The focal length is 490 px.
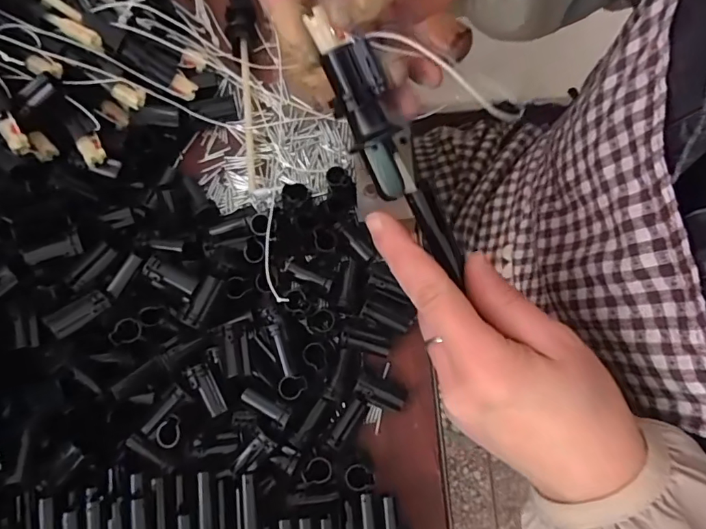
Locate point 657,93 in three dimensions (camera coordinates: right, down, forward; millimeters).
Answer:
(132, -74, 216)

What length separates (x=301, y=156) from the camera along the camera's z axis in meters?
0.374

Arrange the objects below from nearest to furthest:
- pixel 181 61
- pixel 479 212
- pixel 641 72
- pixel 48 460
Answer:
pixel 641 72 → pixel 48 460 → pixel 181 61 → pixel 479 212

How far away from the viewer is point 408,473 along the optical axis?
1.081ft

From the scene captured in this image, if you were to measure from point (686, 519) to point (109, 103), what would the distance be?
0.409 metres

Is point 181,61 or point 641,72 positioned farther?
point 181,61

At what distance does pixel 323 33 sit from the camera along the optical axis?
200 millimetres

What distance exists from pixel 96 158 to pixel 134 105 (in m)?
0.046

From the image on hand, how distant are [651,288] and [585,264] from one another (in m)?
0.043

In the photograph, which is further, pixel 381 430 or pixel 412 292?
pixel 381 430

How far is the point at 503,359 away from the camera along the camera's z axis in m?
0.201

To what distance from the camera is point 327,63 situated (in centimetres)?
20.4

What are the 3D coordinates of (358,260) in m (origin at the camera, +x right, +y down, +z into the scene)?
(0.003, -0.003, 0.343)

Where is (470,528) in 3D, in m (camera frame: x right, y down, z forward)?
(0.242, 0.549, 1.020)

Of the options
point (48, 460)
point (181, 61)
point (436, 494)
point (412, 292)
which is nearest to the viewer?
point (412, 292)

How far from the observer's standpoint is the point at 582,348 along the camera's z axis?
21.0cm

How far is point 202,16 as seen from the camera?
0.398m

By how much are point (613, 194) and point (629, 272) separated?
4.0cm

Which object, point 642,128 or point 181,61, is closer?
point 642,128

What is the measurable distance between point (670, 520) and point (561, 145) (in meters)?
0.206

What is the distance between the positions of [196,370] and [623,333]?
0.246 meters

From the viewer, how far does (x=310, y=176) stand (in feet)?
1.214

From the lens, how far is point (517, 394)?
0.199 m
